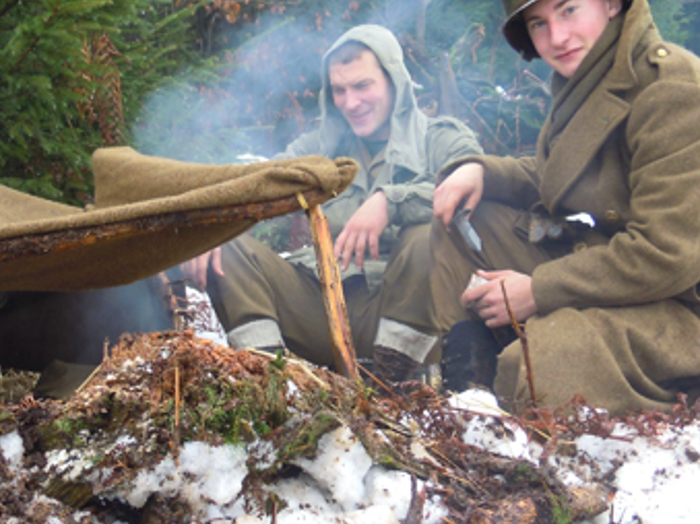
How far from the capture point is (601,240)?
3.41 meters

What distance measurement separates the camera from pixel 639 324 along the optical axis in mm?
3099

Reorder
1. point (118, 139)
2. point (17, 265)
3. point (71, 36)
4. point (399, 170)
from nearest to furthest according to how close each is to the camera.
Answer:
point (17, 265) < point (71, 36) < point (118, 139) < point (399, 170)

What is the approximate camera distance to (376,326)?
150 inches

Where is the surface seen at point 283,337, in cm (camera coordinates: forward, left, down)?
(391, 29, 32)

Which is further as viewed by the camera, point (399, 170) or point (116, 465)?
point (399, 170)

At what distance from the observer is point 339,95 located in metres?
4.82

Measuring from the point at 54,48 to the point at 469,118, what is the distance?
6.48 metres

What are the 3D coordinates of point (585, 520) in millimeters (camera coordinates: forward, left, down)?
(2249, -546, 614)

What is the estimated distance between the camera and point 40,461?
1837mm

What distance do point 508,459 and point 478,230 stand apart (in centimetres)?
157

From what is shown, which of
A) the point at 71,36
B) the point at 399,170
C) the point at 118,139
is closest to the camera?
the point at 71,36

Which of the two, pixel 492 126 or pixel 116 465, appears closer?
pixel 116 465

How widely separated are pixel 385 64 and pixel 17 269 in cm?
289

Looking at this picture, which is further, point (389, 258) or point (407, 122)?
point (407, 122)

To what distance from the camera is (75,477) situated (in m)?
1.81

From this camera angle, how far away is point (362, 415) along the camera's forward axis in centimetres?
214

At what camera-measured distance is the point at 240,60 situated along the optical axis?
9.29 meters

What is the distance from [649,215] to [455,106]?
5.82 metres

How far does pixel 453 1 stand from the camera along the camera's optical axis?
9.97 m

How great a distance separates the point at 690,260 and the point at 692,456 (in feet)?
2.54

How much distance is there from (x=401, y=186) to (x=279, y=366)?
2.33m

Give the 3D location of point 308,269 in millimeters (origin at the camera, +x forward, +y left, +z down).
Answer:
(4126, 197, 33)
